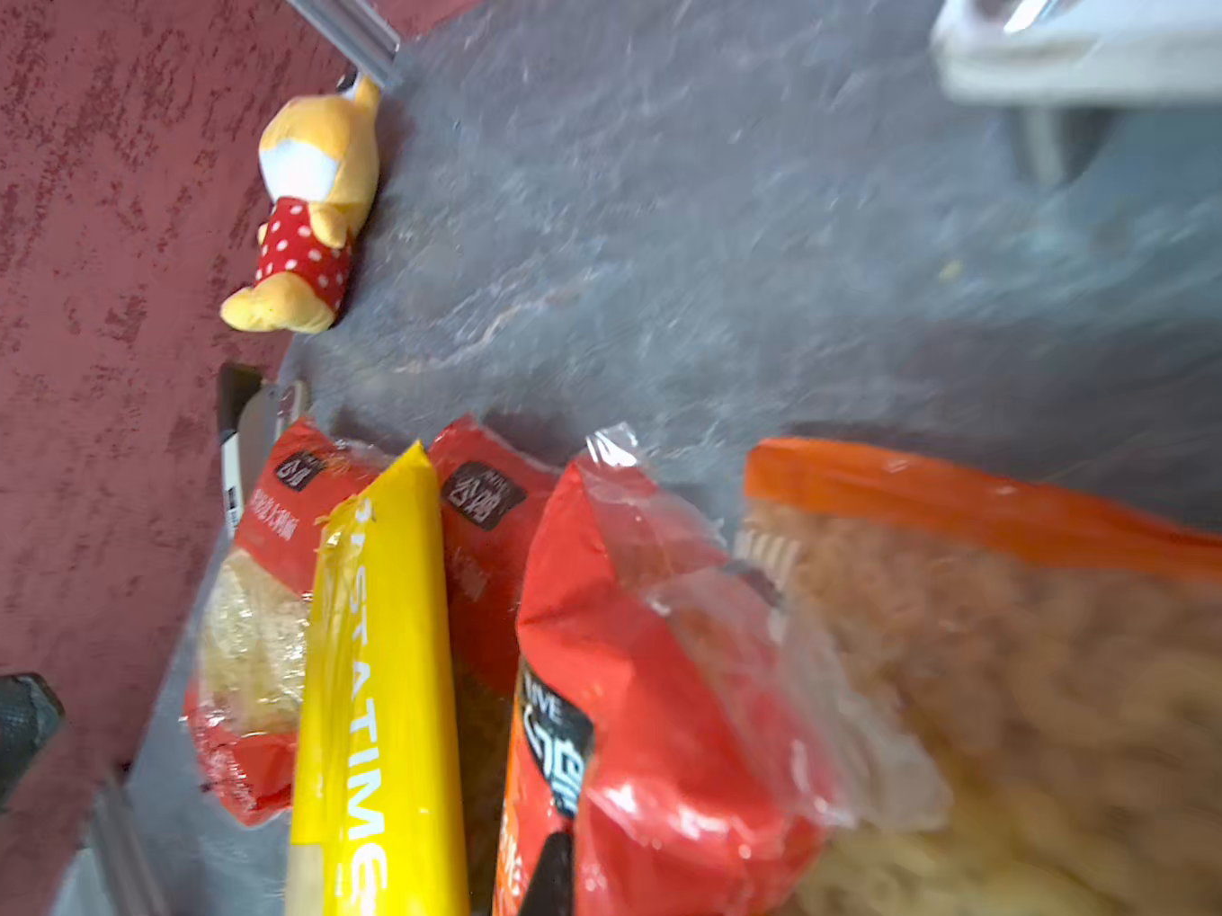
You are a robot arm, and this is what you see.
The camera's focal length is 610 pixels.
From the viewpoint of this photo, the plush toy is 46.6 cm away.
